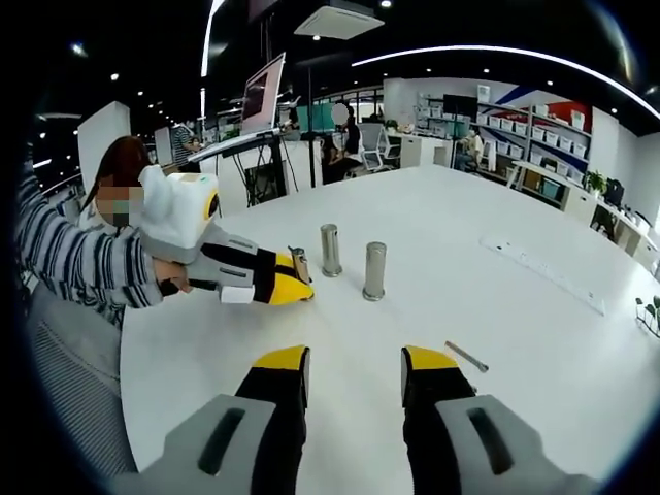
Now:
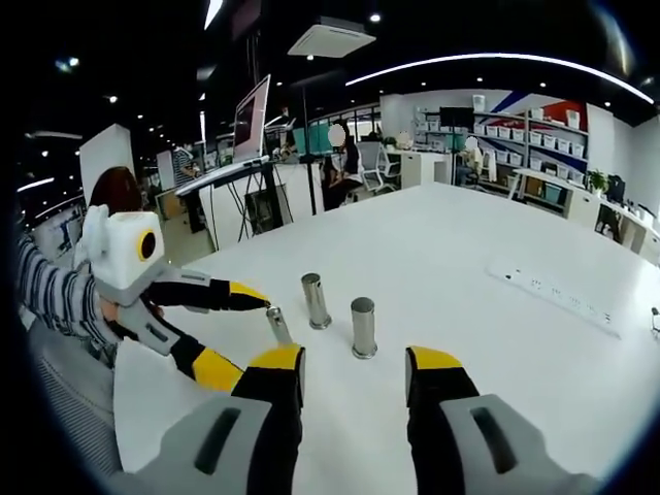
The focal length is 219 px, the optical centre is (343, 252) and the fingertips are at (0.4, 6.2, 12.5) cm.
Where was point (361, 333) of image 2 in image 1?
[372, 275]
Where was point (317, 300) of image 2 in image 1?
[332, 249]
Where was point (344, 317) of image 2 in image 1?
[354, 266]
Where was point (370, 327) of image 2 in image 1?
[381, 270]
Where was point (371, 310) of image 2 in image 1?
[383, 253]
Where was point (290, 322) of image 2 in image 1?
[309, 264]
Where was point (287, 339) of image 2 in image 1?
[306, 280]
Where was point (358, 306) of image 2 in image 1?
[372, 248]
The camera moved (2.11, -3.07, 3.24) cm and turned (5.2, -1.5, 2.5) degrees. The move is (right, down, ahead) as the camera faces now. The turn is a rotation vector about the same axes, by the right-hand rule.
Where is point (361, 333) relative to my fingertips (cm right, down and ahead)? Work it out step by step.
In image 1: (372, 275)
Lens distortion: too large to triangulate
Estimated depth ≈ 18.4 cm
Right of the camera ≈ 1.6 cm
Down from the camera ≈ 7.2 cm
From the fingertips = (right, down, depth) - fingertips = (1.6, 7.2, 18.4) - (0.4, 6.2, 12.5) = (1.2, 1.0, 5.9) cm
Between the fingers? no
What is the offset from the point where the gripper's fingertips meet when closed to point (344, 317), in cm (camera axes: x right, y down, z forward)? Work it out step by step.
In image 1: (354, 266)
Lens distortion: small
Corrected for the turn = (354, 266) rotated by (-5.2, 1.5, -2.5) degrees = (361, 286)
Parallax in y = 286 - 317 = -31 px
Pixels from centre = 286 - 252 = 34 px
Depth = (focal length * move down - pixels from centre * move ahead) / parallax = (219 * (-3.07) - 34 * 3.24) / (-31) = (-672.33 - 110.16) / (-31) = -782.49 / (-31) = 25.2 cm
Right of the camera ≈ 0.2 cm
Down from the camera ≈ 7.7 cm
From the fingertips = (right, down, depth) - fingertips = (0.2, 7.7, 25.2) - (0.4, 6.2, 12.5) = (-0.2, 1.5, 12.7) cm
Between the fingers? no
